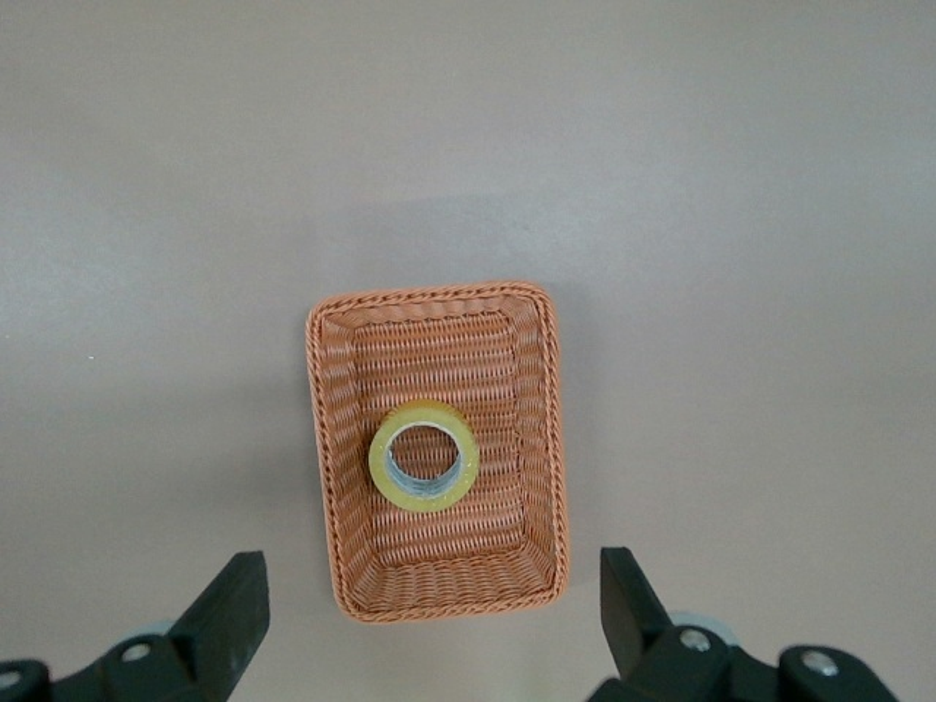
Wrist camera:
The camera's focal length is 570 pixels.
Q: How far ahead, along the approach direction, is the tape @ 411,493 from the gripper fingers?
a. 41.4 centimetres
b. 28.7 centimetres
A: a
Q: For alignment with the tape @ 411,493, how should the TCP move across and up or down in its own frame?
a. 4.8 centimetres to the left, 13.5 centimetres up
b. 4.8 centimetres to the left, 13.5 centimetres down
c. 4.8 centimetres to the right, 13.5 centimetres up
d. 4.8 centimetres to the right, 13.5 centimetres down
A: b
